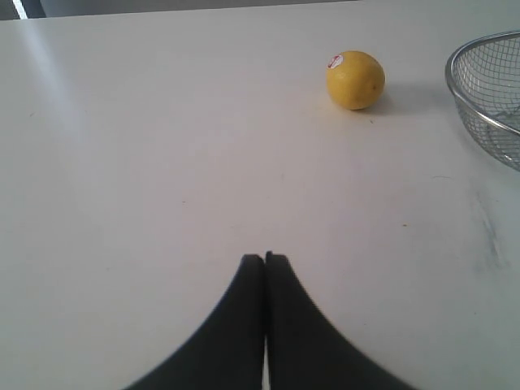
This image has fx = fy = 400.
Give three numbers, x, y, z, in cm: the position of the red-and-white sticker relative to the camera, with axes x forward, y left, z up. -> (39.9, -7.6, 11.5)
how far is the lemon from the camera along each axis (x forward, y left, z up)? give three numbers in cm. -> (38.2, -9.2, 9.2)
